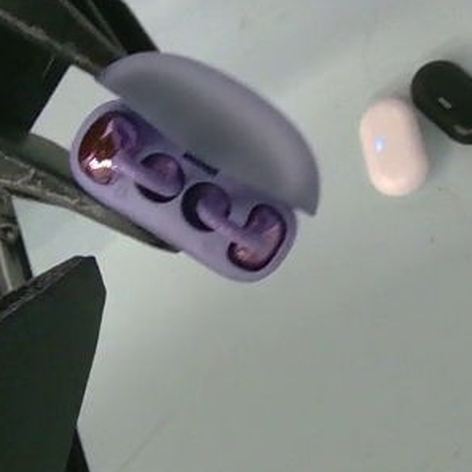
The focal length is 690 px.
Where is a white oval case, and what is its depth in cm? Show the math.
Position in the image: (394, 144)
Edges: (381, 100), (405, 196)
Apparent span = √((405 - 381)² + (196 - 100)²) = 99 px
True span ≈ 6.6 cm
Distance from the camera = focal length · true span / apparent span = 690 · 6.6 / 99 = 46.0 cm
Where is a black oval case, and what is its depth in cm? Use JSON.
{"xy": [456, 102], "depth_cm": 43.9}
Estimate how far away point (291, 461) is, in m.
0.433
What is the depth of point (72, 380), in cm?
12.9
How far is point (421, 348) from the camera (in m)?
0.426
